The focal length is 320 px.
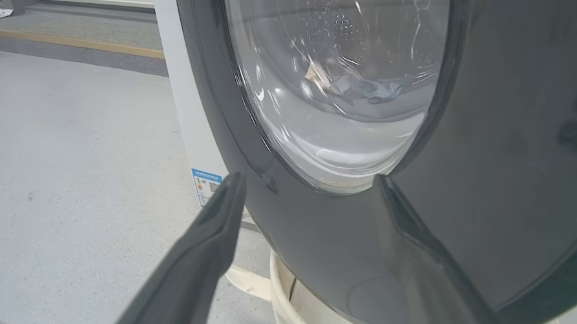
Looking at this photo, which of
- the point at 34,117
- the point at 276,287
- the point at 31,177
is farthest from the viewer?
the point at 34,117

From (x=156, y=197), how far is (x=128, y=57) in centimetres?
89.9

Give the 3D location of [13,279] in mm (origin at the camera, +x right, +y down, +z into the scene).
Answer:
(-511, 218, 618)

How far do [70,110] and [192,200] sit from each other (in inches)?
27.59

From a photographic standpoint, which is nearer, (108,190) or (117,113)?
(108,190)

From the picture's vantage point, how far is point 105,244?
0.679m

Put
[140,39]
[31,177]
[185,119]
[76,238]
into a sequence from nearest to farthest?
[185,119] → [76,238] → [31,177] → [140,39]

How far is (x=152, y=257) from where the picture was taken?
0.647 meters

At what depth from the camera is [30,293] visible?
59.3 centimetres

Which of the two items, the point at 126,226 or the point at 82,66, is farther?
the point at 82,66

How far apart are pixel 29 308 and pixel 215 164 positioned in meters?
0.397

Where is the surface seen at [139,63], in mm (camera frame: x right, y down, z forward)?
(-641, -427, 1396)

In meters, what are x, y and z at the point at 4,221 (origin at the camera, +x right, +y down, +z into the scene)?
(-0.628, 0.131, 0.736)

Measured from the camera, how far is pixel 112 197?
0.791 meters

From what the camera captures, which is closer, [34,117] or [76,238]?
[76,238]

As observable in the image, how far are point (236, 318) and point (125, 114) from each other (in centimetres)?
85.2

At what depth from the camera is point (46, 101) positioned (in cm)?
119.6

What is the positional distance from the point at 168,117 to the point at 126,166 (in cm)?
26.7

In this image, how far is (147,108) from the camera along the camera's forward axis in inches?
45.28

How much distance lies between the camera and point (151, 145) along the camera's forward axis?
0.967 meters

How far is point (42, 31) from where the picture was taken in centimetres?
145.0

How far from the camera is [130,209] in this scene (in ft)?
2.486

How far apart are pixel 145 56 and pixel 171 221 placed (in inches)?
35.04
